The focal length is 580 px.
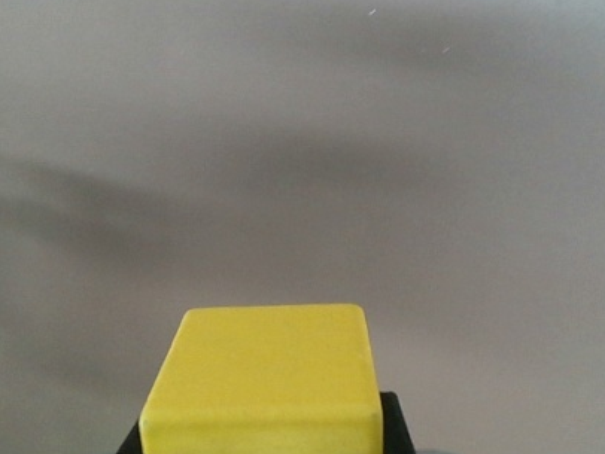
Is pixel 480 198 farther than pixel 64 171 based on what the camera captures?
No

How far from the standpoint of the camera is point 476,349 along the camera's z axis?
1.600 ft

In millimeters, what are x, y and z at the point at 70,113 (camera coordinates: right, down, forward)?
(-214, -105, 532)

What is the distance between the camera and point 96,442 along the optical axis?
72.1 centimetres

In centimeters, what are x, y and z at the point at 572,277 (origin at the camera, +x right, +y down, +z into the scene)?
(20.5, 3.8, 43.4)

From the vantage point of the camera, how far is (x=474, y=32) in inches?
15.29

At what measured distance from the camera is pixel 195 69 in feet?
1.544

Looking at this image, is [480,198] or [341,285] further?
[341,285]

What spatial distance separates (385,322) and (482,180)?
0.508ft

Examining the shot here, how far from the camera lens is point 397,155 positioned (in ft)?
1.453

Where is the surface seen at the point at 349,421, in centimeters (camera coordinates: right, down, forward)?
(1.0, 4.0, 11.9)

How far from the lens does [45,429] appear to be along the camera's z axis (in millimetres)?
747

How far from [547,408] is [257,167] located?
32.0 centimetres

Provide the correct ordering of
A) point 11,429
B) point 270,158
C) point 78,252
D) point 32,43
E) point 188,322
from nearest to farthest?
point 188,322, point 270,158, point 32,43, point 78,252, point 11,429

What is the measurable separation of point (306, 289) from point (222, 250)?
3.36 inches

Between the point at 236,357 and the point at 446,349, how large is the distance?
39.1 centimetres

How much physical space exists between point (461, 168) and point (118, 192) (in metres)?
0.318

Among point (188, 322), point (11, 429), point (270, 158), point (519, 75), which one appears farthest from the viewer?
point (11, 429)

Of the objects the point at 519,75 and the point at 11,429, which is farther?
the point at 11,429

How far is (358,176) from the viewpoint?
0.460 meters

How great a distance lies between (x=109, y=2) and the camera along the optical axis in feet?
1.549

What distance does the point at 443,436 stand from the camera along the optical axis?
536 millimetres

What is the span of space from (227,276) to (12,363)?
35.3 cm
